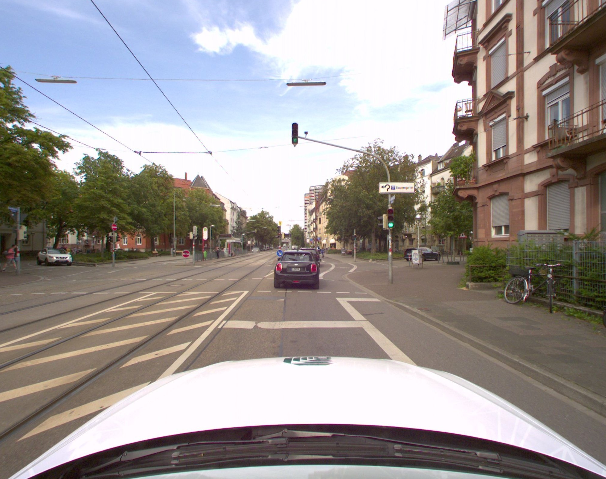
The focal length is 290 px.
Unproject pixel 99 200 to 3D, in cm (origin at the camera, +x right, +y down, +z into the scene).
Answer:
(-2270, -430, 3275)

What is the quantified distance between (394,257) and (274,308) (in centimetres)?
2852

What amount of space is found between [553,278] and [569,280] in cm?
52

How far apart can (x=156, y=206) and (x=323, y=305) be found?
4433 cm

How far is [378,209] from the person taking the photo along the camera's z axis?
3351cm

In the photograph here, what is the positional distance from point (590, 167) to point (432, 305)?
8.32 meters

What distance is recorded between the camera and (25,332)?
536cm

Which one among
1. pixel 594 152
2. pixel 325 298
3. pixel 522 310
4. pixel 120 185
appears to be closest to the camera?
pixel 522 310

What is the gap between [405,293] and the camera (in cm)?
940

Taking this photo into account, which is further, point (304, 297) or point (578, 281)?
point (304, 297)

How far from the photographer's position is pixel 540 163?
12.0 m

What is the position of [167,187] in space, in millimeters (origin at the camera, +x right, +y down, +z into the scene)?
(-25086, -9419, 54130)

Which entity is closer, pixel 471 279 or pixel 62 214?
pixel 471 279

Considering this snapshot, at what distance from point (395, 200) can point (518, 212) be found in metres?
17.8

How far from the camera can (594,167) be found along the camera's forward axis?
390 inches

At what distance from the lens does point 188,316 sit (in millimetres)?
6555

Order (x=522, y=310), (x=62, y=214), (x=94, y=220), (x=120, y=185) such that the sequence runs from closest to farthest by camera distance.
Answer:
1. (x=522, y=310)
2. (x=94, y=220)
3. (x=120, y=185)
4. (x=62, y=214)

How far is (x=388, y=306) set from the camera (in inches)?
309

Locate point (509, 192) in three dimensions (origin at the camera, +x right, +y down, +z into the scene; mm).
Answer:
(9526, -2123, 13589)

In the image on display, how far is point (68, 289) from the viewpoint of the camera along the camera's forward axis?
34.8 feet

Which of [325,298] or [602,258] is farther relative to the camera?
[325,298]

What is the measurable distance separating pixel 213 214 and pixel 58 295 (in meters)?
51.7

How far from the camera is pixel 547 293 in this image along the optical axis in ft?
22.1
